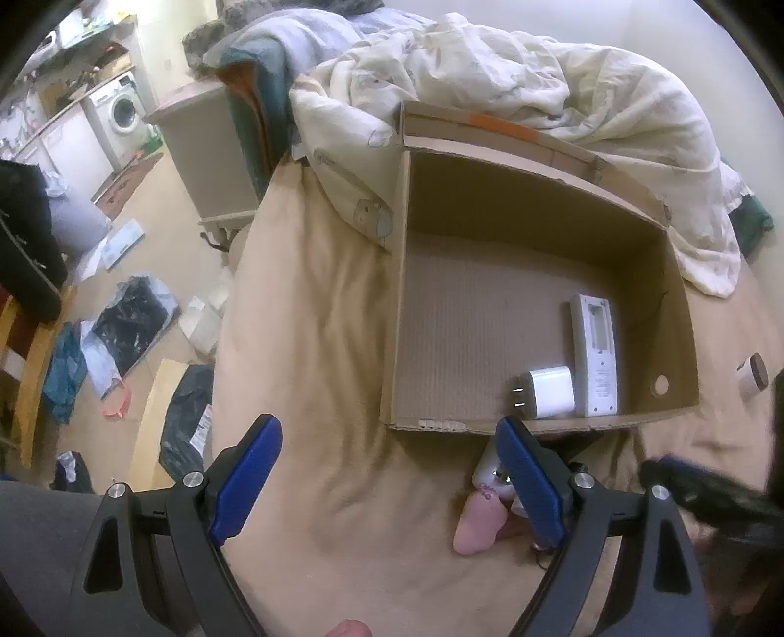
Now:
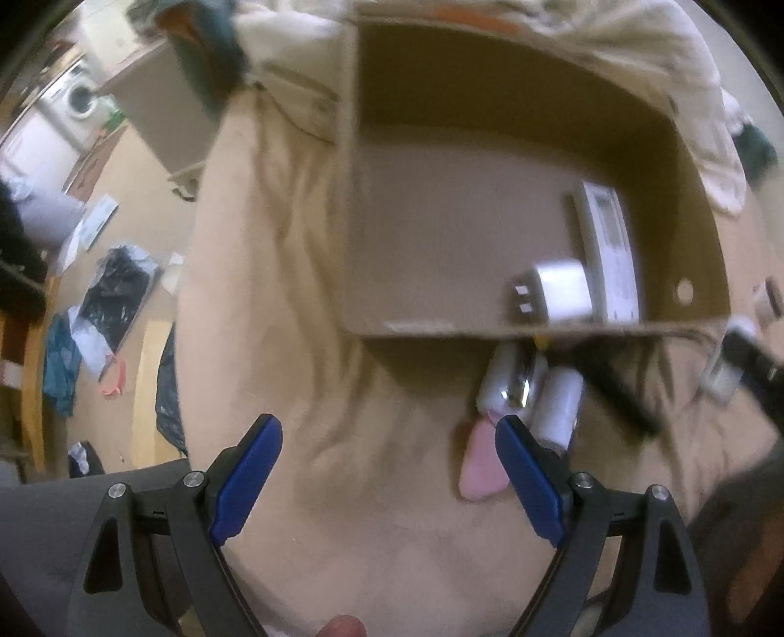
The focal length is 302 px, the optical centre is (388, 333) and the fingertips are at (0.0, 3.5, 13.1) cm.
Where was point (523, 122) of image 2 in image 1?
[534, 238]
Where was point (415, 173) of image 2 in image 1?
[442, 283]
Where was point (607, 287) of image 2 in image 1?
[590, 386]
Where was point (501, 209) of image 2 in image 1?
[508, 319]
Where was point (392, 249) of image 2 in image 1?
[417, 350]
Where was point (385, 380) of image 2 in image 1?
[402, 456]
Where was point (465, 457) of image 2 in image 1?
[460, 519]
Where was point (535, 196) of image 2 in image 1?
[537, 305]
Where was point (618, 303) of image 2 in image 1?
[599, 399]
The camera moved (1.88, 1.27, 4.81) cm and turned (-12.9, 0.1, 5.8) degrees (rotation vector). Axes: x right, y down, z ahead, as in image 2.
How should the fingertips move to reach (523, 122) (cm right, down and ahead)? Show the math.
Same point in image 1: (534, 238)
Lens distortion: too large to triangulate
Depth ≈ 19.3 cm
Right of the camera ≈ 11.6 cm
Down from the camera ≈ -18.1 cm
Offset = (right, down, depth) - fingertips = (11.6, -18.1, 19.3) - (0.0, 3.5, 13.1) = (11.6, -21.6, 6.2) cm
Between the fingers? no
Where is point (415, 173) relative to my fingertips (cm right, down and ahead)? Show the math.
Same point in image 1: (442, 283)
Lens distortion: too large to triangulate
Depth ≈ 20.7 cm
Right of the camera ≈ 2.1 cm
Down from the camera ≈ -12.2 cm
Offset = (right, down, depth) - fingertips = (2.1, -12.2, 20.7) - (0.0, 3.5, 13.1) = (2.1, -15.7, 7.6) cm
Between the fingers? no
